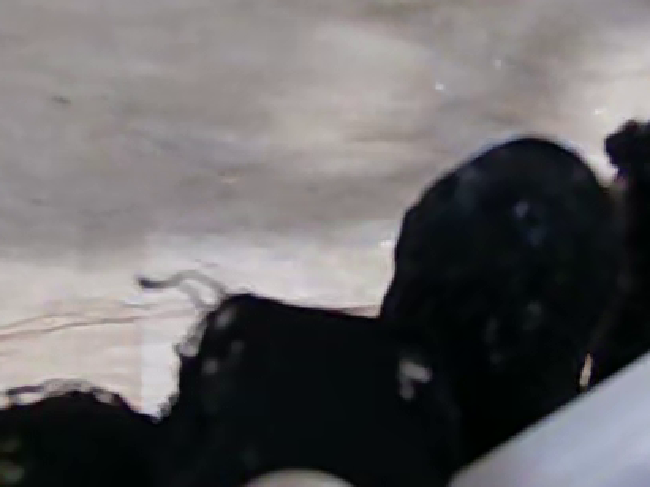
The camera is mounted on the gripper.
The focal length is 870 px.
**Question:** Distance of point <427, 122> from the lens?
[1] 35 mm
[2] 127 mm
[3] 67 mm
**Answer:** 2

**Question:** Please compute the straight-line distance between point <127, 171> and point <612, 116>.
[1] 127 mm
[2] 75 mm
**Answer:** 2

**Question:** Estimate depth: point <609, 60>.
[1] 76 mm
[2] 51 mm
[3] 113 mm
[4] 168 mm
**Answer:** 3

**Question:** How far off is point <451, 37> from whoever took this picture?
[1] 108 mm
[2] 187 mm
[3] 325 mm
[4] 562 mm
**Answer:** 1

